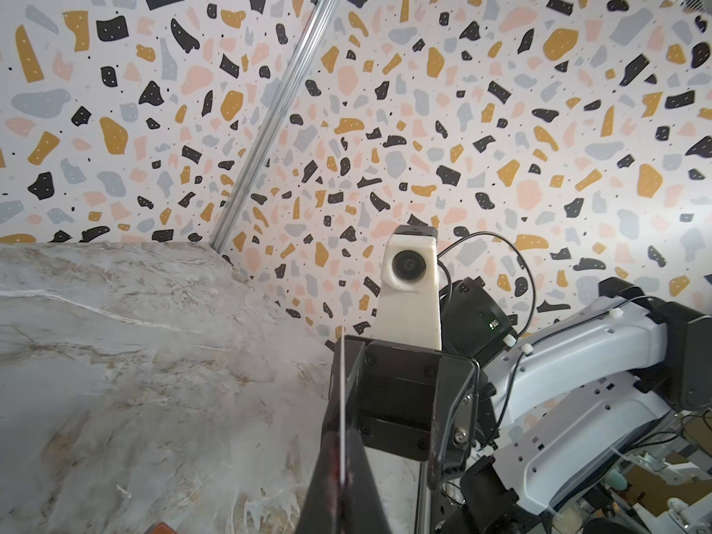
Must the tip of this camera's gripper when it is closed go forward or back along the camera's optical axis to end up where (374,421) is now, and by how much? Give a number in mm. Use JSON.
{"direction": "forward", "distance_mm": 112}

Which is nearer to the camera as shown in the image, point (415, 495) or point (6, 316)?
point (6, 316)

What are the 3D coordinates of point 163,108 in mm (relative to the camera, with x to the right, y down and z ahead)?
(-351, -268, 541)

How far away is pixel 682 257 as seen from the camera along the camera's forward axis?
626mm

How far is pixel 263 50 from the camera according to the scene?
661 mm

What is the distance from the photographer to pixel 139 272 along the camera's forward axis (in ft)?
1.76

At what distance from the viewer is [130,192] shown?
565 mm

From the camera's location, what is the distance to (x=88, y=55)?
0.41 m

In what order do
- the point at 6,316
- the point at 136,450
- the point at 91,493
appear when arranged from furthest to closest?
the point at 6,316, the point at 136,450, the point at 91,493

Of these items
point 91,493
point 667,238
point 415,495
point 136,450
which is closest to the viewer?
point 91,493

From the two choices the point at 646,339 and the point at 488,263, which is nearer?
the point at 646,339

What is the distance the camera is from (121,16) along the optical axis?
0.43m

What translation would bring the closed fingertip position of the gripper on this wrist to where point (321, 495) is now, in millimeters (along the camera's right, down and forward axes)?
(-2, -6, -25)

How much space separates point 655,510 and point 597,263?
3.206 feet

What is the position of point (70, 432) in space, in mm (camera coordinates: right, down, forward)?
(-284, 153, 277)

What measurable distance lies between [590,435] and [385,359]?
0.32 metres

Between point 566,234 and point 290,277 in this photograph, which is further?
point 290,277

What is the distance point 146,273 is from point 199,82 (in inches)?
13.91

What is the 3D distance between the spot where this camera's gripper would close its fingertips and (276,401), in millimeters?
434

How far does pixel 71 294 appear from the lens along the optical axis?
0.41m

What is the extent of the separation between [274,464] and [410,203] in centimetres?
58.2

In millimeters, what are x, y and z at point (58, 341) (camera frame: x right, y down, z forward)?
(-363, 84, 344)

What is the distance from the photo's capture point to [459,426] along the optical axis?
0.594 feet

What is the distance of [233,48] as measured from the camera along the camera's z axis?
0.60 m

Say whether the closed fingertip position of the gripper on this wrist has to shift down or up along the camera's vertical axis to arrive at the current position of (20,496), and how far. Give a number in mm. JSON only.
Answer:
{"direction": "down", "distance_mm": 119}

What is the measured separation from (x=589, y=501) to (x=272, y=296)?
866 millimetres

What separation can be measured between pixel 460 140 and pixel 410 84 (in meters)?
0.17
